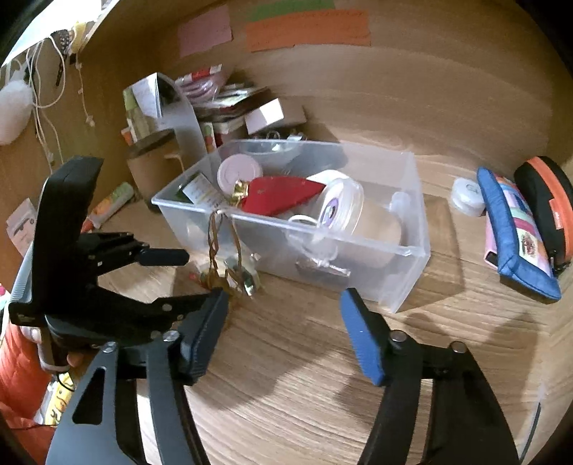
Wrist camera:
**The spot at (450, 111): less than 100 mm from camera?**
nope

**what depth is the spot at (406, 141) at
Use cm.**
Looks like 27.7 cm.

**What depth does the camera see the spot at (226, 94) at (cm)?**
Approximately 28.8 cm.

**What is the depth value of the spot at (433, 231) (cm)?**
22.7 cm or so.

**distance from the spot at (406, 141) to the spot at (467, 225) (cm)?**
Just about 15.4 cm.

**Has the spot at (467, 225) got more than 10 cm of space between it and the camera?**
yep

